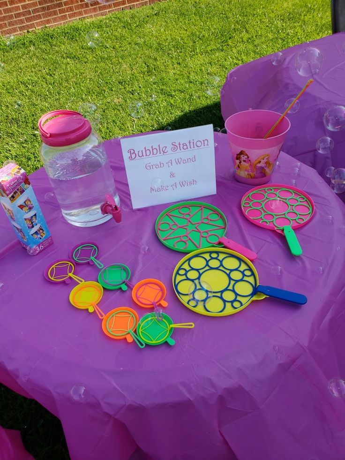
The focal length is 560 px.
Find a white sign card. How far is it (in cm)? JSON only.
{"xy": [169, 166], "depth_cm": 169.9}
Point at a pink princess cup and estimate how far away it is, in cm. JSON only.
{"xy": [255, 145], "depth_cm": 166.3}
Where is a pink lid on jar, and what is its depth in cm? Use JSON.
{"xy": [63, 128], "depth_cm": 153.0}
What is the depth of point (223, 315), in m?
1.403
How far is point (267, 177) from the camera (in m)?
1.756
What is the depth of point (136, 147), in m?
1.652
